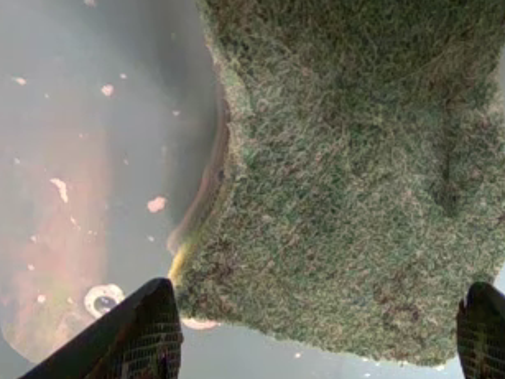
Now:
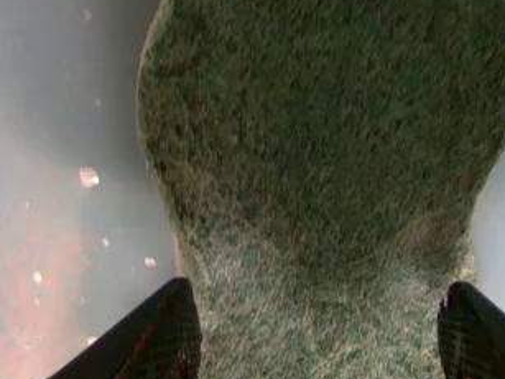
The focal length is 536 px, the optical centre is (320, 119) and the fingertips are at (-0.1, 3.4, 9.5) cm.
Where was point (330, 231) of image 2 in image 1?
[368, 51]
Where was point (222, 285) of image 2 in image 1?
[263, 114]
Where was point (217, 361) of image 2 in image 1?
[257, 185]
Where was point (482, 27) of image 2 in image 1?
out of view
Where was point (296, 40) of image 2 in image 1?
out of view
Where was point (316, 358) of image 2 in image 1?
[351, 177]
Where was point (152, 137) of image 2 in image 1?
out of view
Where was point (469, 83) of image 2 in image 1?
out of view
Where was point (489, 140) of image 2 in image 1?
out of view
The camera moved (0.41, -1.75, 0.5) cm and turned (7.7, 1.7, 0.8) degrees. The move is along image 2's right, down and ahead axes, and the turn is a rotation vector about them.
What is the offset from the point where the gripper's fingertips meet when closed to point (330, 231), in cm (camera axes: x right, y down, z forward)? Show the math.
In image 1: (368, 51)
Lens distortion: small
Corrected for the turn = (368, 51) rotated by (-7.7, -1.7, -0.8) degrees = (351, 123)
Disparity in y = 123 - 231 = -108 px
Pixels from centre = 123 - 119 = 4 px
Depth = (focal length * move down - pixels from centre * move ahead) / disparity = (536 * (-1.75) - 4 * 0.5) / (-108) = (-938 - 2) / (-108) = -940 / (-108) = 8.7 cm
Right of the camera = (x - centre x) * depth / focal length = (330 - 320) * 8.7 / 536 = 0.2 cm
Down from the camera = (y - centre y) * depth / focal length = (231 - 119) * 8.7 / 536 = 1.8 cm
Offset = (right, down, depth) - fingertips = (0.2, 1.8, 8.7) - (-0.1, 3.4, 9.5) = (0.3, -1.6, -0.8) cm
Is that point where the fingertips would close? maybe
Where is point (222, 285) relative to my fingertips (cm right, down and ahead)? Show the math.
In image 1: (263, 114)
Lens distortion: small
Corrected for the turn = (263, 114) rotated by (-7.7, -1.7, -0.8) degrees = (247, 187)
Disparity in y = 187 - 285 = -98 px
Pixels from centre = 187 - 119 = 68 px
Depth = (focal length * move down - pixels from centre * move ahead) / disparity = (536 * (-1.75) - 68 * 0.5) / (-98) = (-938 - 34) / (-98) = -972 / (-98) = 9.9 cm
Right of the camera = (x - centre x) * depth / focal length = (222 - 320) * 9.9 / 536 = -1.8 cm
Down from the camera = (y - centre y) * depth / focal length = (285 - 119) * 9.9 / 536 = 3.1 cm
Offset = (right, down, depth) - fingertips = (-1.8, 3.1, 9.9) - (-0.1, 3.4, 9.5) = (-1.7, -0.3, 0.4) cm
Is that point where the fingertips would close? yes
